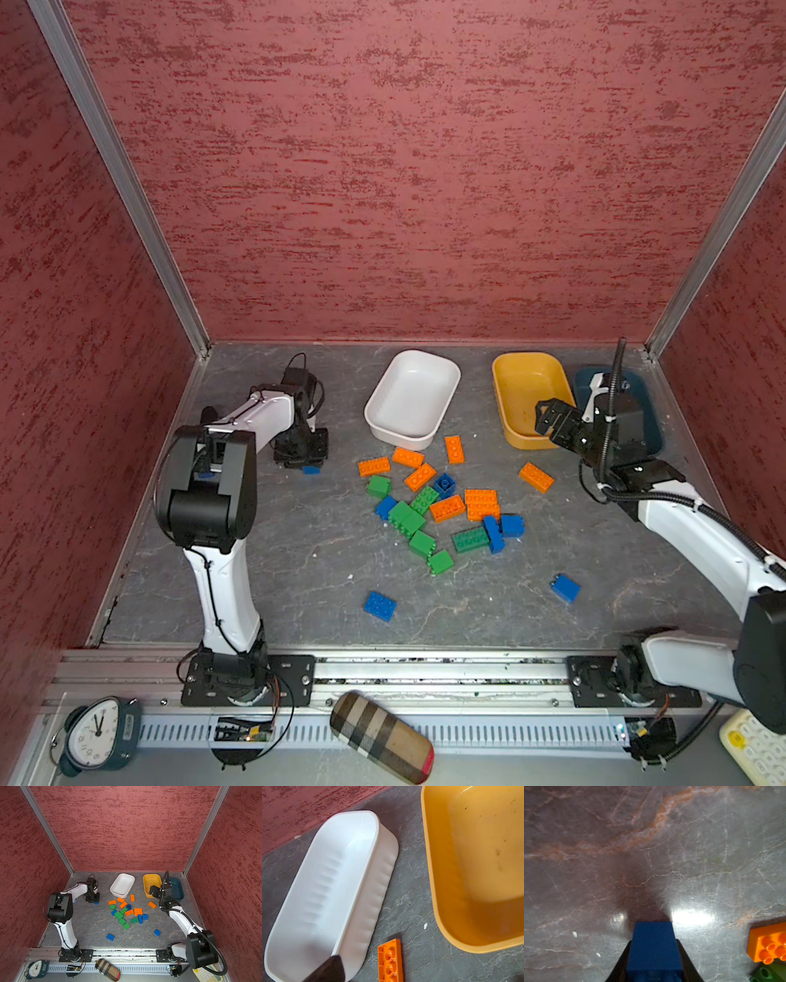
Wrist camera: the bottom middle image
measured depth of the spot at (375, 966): 36.5 centimetres
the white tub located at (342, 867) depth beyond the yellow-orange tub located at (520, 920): 24.8 centimetres
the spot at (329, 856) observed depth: 47.5 centimetres
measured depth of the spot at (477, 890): 27.9 centimetres
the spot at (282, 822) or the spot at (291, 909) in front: the spot at (291, 909)
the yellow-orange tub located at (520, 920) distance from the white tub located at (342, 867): 34.6 centimetres
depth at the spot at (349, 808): 55.6 centimetres
